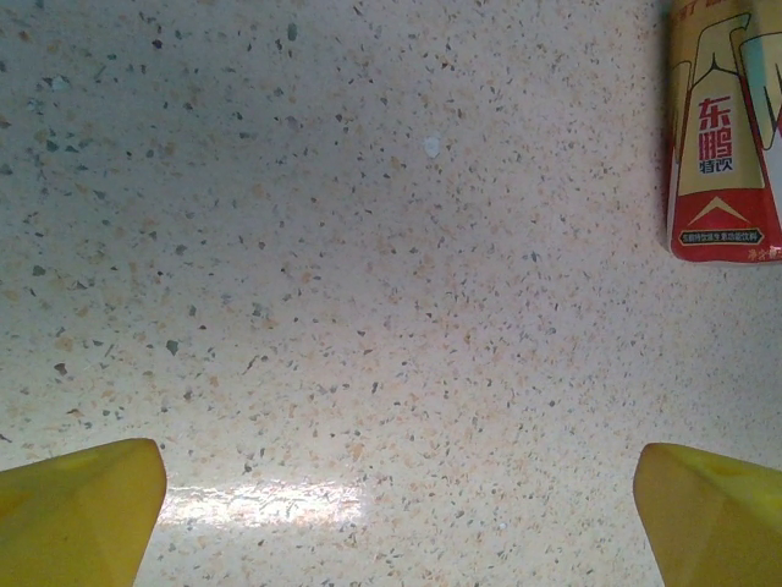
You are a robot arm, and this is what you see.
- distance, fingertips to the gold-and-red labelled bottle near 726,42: 10.1 inches
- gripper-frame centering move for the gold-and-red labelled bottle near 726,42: right 6.1 inches, then up 3.0 inches
